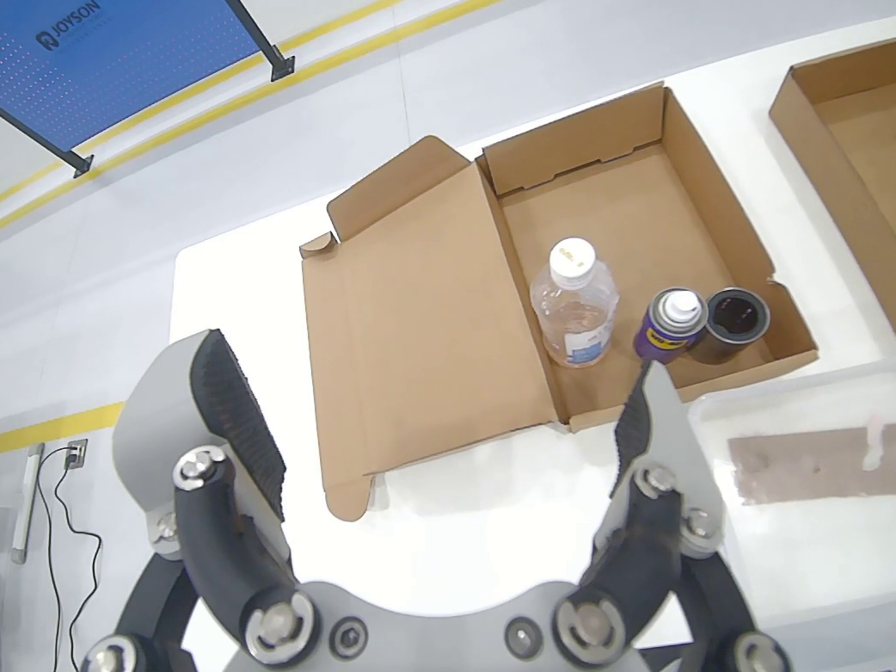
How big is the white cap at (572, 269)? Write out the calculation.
True size ~ 3.5 cm
Edge pixels: (572, 237), (572, 289)
Size in pixels = 289 - 237 = 52 px
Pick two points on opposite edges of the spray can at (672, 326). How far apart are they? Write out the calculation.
True size ~ 4.4 cm
Edge pixels: (644, 314), (697, 337)
Size in pixels = sqrt((697 - 644)**2 + (337 - 314)**2) = 58 px
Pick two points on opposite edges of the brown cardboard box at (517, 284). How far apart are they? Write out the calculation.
True size ~ 48.9 cm
Edge pixels: (310, 355), (741, 208)
Size in pixels = sqrt((741 - 310)**2 + (355 - 208)**2) = 455 px
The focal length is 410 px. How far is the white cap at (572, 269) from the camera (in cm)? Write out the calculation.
Depth = focal length * true size / size in pixels = 410 * 3.5 / 52 = 27.6 cm
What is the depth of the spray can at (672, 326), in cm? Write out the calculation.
Depth = focal length * true size / size in pixels = 410 * 4.4 / 58 = 31.1 cm
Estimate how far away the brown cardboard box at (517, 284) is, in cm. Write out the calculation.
Depth = focal length * true size / size in pixels = 410 * 48.9 / 455 = 44.1 cm
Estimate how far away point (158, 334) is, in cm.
172.5
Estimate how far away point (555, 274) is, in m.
0.280
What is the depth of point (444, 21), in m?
1.856
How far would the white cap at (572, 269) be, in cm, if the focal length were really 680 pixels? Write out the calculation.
Depth = focal length * true size / size in pixels = 680 * 3.5 / 52 = 45.8 cm
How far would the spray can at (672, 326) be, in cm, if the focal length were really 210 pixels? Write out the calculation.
Depth = focal length * true size / size in pixels = 210 * 4.4 / 58 = 15.9 cm
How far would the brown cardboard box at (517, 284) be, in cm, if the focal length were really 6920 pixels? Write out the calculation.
Depth = focal length * true size / size in pixels = 6920 * 48.9 / 455 = 743.7 cm
